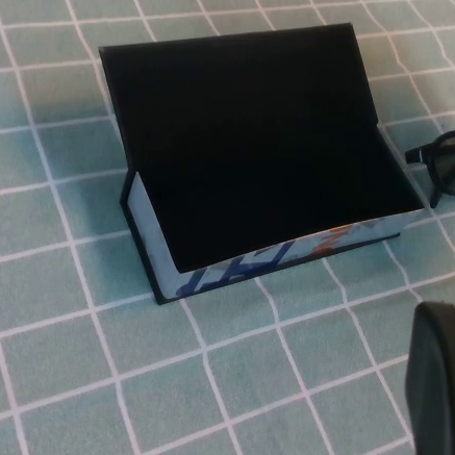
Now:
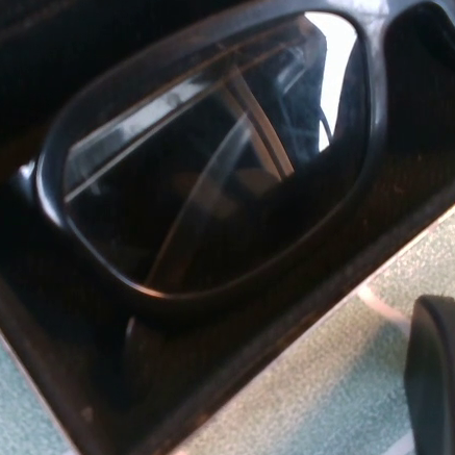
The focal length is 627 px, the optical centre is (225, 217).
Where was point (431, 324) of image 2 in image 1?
on the gripper
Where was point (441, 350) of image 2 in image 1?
on the gripper
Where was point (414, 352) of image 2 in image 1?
on the gripper
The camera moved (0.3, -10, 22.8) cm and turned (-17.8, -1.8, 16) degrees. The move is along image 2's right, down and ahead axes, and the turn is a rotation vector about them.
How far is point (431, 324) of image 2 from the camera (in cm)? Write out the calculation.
In image 1: it moves with the camera, so can't triangulate
Depth by eye ~ 10.0 cm
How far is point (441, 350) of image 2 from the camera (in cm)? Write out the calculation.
In image 1: it moves with the camera, so can't triangulate
Depth by eye ~ 9.1 cm
